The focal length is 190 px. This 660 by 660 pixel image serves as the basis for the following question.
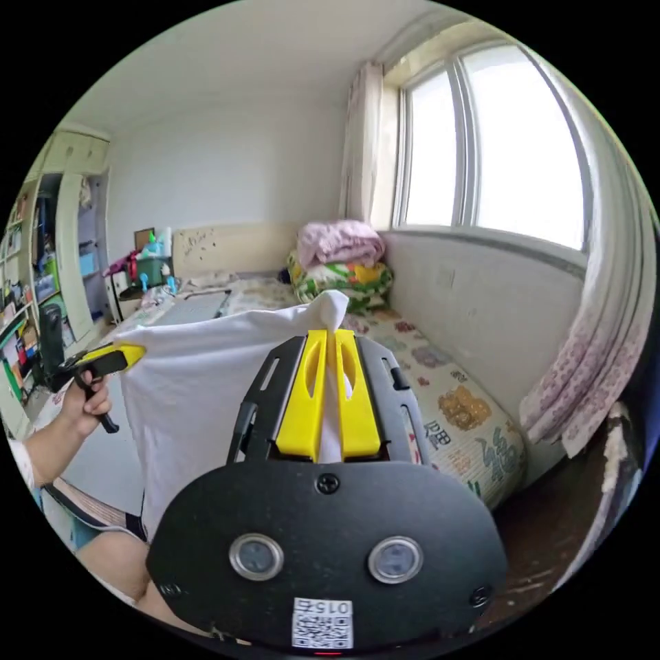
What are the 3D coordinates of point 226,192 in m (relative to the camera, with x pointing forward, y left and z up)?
(1.611, 1.137, 1.566)

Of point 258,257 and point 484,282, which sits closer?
point 484,282

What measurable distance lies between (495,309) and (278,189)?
2.228 m

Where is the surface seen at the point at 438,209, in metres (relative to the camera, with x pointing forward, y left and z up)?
(1.060, -0.740, 0.870)

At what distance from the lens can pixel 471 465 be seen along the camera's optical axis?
1.224 feet

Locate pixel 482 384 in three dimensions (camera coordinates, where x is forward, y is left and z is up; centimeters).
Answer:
(64.3, -62.2, -19.8)

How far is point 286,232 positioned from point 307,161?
2.840ft

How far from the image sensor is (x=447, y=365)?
0.779 m

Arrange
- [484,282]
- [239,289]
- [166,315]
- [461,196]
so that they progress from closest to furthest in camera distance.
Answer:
1. [484,282]
2. [461,196]
3. [166,315]
4. [239,289]

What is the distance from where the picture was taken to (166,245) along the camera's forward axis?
5.265ft

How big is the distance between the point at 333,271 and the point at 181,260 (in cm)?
191.3

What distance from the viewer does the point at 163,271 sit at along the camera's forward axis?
1.644m

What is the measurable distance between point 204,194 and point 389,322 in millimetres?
2322

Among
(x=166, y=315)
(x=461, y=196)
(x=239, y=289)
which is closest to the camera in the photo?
(x=461, y=196)

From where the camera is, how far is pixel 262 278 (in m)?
1.960

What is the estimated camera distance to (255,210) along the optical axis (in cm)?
178.9

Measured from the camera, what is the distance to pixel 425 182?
1.113 meters

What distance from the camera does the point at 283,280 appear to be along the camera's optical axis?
1857mm

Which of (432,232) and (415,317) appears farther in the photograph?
(415,317)

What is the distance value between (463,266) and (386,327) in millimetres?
526

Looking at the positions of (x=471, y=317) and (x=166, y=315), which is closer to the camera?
(x=471, y=317)

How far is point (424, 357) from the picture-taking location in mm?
834

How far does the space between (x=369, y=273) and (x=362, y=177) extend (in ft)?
2.913
